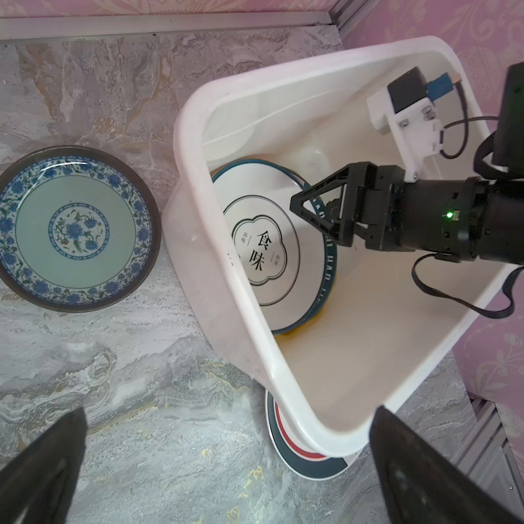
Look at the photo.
**Would shoving the blue-patterned plate at (72, 221) leftward bring it closer to the middle of the picture?**
No.

**Once the photo is flipped left to right, which side of the frame holds the blue-patterned plate at (72, 221), left or right?**
Right.

